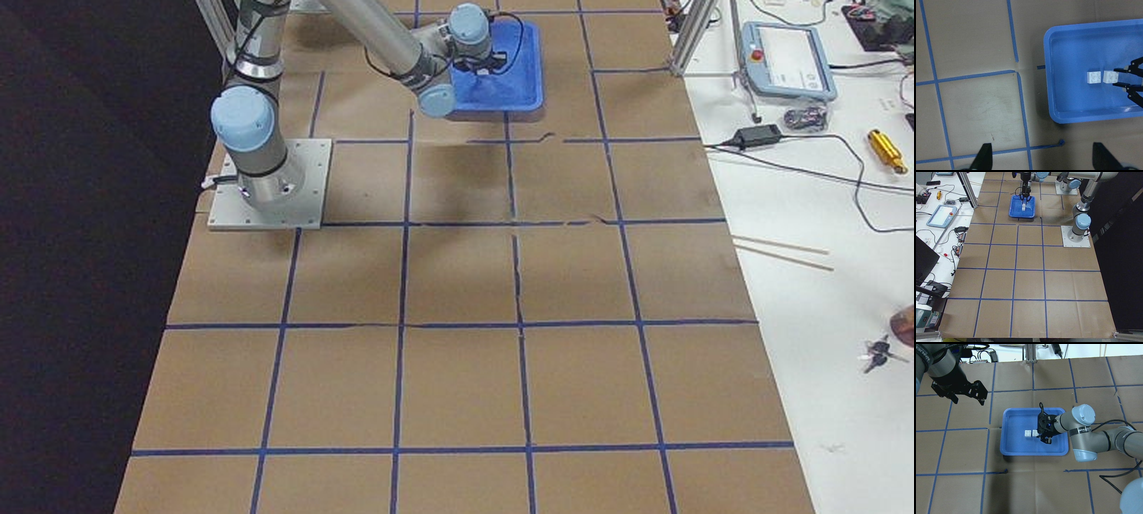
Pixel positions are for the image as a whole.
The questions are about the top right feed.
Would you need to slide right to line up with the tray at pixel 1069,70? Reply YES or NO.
YES
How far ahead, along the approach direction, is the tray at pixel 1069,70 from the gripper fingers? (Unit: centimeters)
Approx. 32.6 cm.
